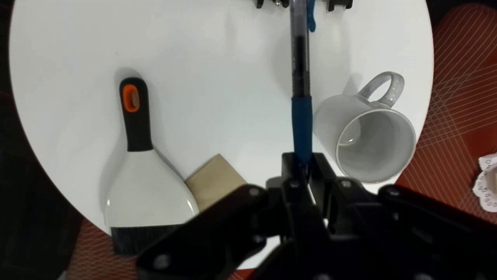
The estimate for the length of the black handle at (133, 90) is 0.099 meters.
